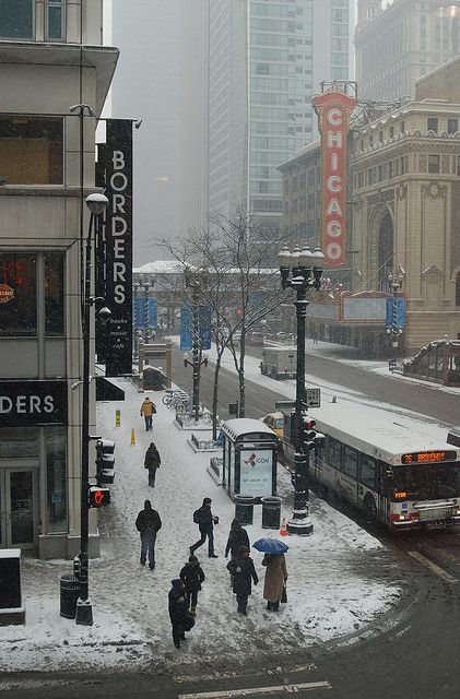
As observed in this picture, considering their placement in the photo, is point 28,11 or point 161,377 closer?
point 28,11

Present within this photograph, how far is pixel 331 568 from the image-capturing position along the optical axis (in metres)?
18.4

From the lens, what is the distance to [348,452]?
23.2 meters

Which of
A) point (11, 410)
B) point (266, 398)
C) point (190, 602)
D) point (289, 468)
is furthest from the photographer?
point (266, 398)

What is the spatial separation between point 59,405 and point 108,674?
7.21 meters

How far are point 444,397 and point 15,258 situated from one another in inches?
1340

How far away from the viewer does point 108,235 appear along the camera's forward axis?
1950cm

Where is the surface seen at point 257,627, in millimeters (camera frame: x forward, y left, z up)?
(15172, -502, -5113)

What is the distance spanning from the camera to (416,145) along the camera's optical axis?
7194 cm

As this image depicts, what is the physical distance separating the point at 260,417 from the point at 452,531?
63.1ft

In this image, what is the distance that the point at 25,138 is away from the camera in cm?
1891

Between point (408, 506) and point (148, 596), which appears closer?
point (148, 596)

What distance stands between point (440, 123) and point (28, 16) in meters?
59.6

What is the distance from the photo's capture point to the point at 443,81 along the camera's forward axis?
78438mm

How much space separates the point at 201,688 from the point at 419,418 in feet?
93.4

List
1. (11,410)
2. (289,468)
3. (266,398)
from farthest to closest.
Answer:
(266,398)
(289,468)
(11,410)

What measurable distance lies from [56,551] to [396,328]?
51.1 m

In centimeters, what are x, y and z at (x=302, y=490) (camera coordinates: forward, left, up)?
(2141, -187, -367)

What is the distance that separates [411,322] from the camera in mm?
72750

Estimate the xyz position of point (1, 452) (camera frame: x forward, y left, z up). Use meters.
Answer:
(19.00, 5.26, -2.38)

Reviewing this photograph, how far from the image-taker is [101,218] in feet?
63.6

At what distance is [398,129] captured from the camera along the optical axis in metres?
75.2

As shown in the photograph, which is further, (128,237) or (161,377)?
(161,377)
